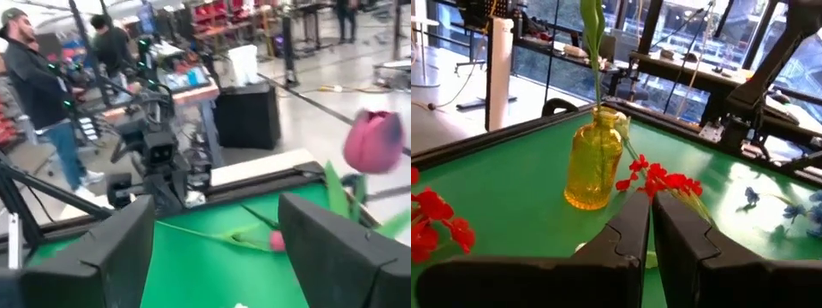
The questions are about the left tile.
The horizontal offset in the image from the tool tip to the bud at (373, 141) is 4.6 inches to the right.
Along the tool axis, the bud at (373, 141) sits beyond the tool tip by 3.5 inches.
